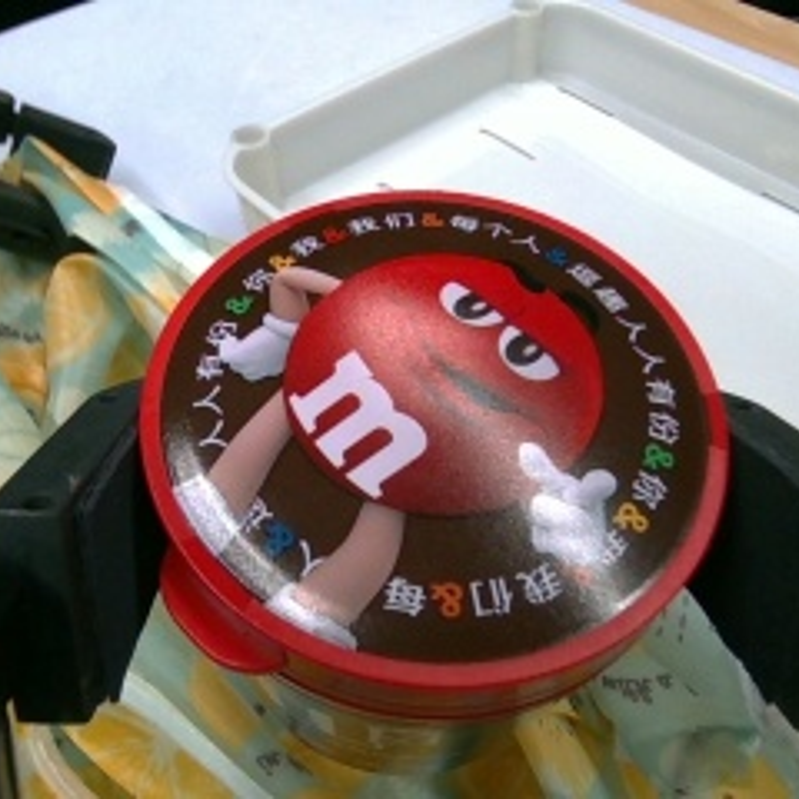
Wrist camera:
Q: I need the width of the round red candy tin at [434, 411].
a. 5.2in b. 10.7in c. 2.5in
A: c
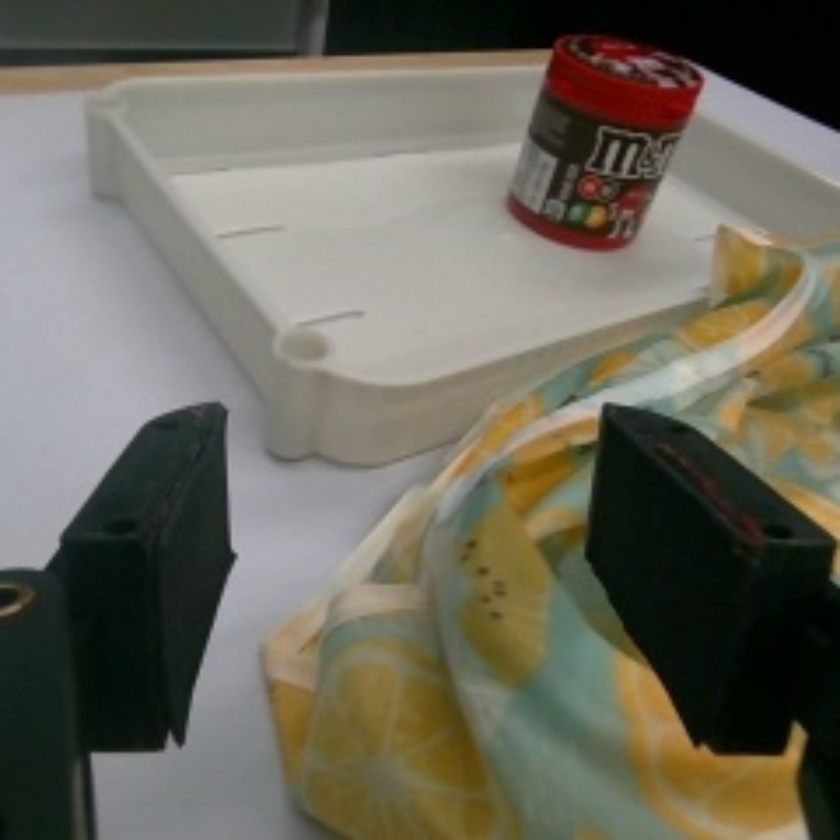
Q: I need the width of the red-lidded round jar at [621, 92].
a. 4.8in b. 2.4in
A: b
